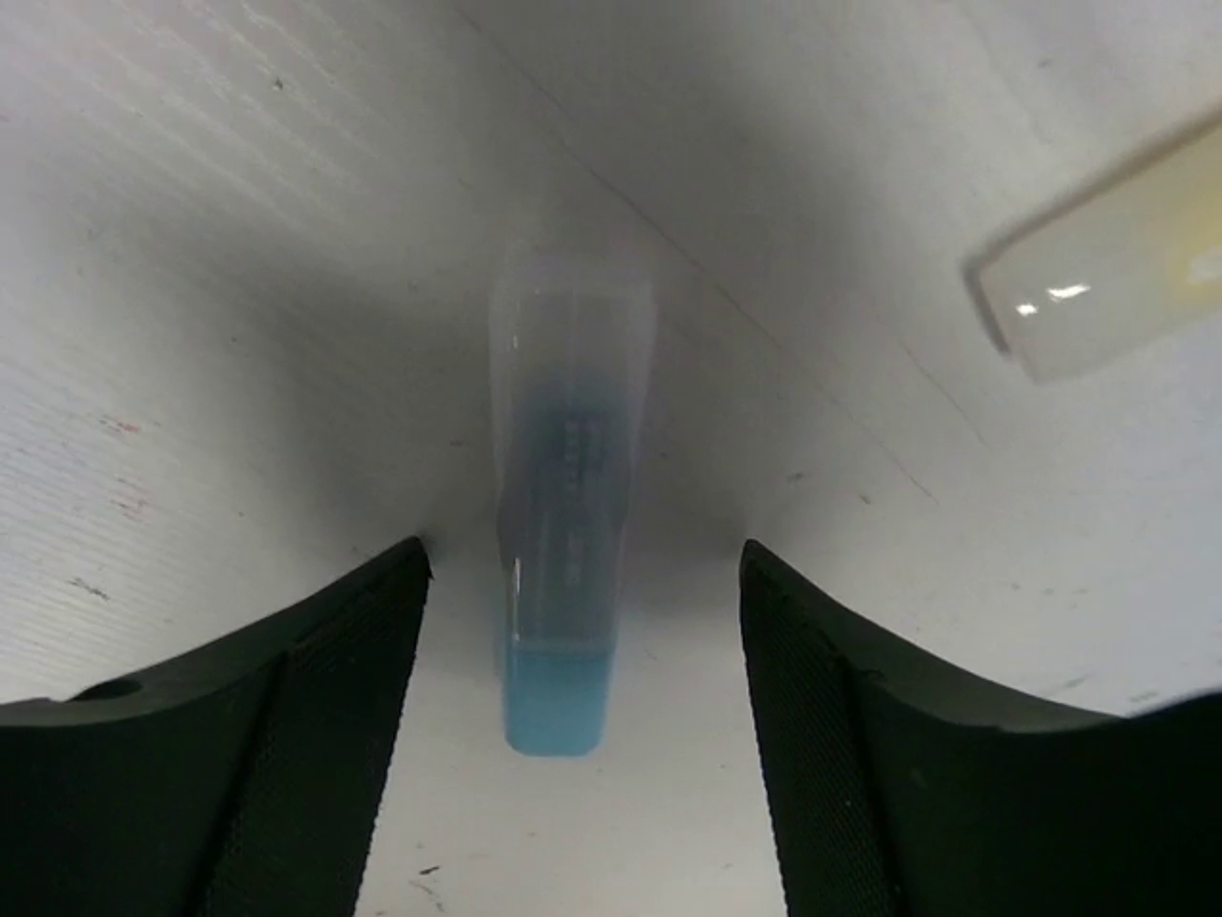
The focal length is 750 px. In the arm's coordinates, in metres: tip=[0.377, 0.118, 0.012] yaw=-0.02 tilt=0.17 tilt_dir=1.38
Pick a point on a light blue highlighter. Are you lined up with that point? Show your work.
Light blue highlighter: at (568, 574)
Spot straight below the gripper: (579, 553)
Offset right in the picture ≈ -0.001 m
Offset up in the picture ≈ 0.010 m, ignoring height (the point only appears below the landing spot because of the viewpoint)
Picture right, in the arm's axes = (cos(yaw), sin(yaw)) = (cos(-0.02), sin(-0.02)) = (1.000, -0.020)
Picture up, in the arm's axes = (-sin(yaw), cos(yaw)) = (0.020, 1.000)
Move = offset right · picture right + offset up · picture up = -0.001 · (1.000, -0.020) + 0.010 · (0.020, 1.000) = (-0.001, 0.010) m
Goal = tip + move = (0.377, 0.118) + (-0.001, 0.010) = (0.376, 0.128) m
Length of the move = √((-0.001)² + 0.010²) = 0.010 m
Lined up (within 0.02 m)? 0.010 < 0.02, so yes
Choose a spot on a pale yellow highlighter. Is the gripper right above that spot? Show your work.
Pale yellow highlighter: at (1117, 277)
Spot straight below the gripper: (579, 553)
Offset right in the picture ≈ 0.080 m
Offset up in the picture ≈ 0.062 m
Picture right, in the arm's axes = (cos(yaw), sin(yaw)) = (cos(-0.02), sin(-0.02)) = (1.000, -0.020)
Picture up, in the arm's axes = (-sin(yaw), cos(yaw)) = (0.020, 1.000)
Move = offset right · picture right + offset up · picture up = 0.080 · (1.000, -0.020) + 0.062 · (0.020, 1.000) = (0.081, 0.060) m
Goal = tip + move = (0.377, 0.118) + (0.081, 0.060) = (0.458, 0.178) m
Length of the move = √(0.081² + 0.060²) = 0.101 m
Lined up (within 0.02 m)? 0.101 ≥ 0.02, so no
